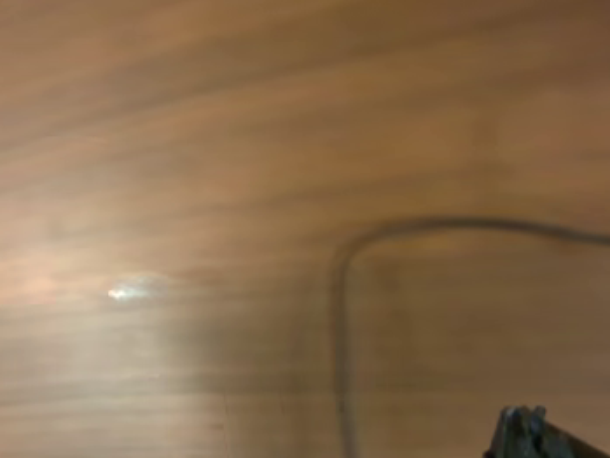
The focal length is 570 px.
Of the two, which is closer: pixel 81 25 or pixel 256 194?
pixel 256 194

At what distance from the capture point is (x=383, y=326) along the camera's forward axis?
37.5 centimetres

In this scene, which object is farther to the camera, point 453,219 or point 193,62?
point 193,62

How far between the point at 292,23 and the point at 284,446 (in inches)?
12.41

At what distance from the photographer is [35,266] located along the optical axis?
1.472ft

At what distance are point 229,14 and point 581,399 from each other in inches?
14.64

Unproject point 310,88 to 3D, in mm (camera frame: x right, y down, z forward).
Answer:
(3, -106, 433)

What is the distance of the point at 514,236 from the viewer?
37.3 centimetres

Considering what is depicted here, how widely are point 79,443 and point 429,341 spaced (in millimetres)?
259

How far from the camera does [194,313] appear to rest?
1.332ft

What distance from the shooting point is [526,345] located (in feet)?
1.164

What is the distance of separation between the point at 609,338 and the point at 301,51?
0.921 feet

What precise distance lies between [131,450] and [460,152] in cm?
30.5

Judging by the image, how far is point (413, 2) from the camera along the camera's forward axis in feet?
1.419

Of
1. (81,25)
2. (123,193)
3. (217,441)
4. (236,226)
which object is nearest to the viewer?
(217,441)

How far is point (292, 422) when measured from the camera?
371mm

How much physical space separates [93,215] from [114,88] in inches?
4.63

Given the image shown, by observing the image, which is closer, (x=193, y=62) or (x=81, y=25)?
(x=193, y=62)

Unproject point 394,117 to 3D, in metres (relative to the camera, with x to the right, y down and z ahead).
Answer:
(0.061, -0.078, 0.412)

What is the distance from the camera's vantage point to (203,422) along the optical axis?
38.4 centimetres

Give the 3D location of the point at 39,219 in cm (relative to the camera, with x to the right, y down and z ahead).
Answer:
(-22.9, -0.8, 46.1)

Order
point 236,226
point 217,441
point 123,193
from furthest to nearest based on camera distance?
1. point 123,193
2. point 236,226
3. point 217,441

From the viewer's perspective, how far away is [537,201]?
375mm
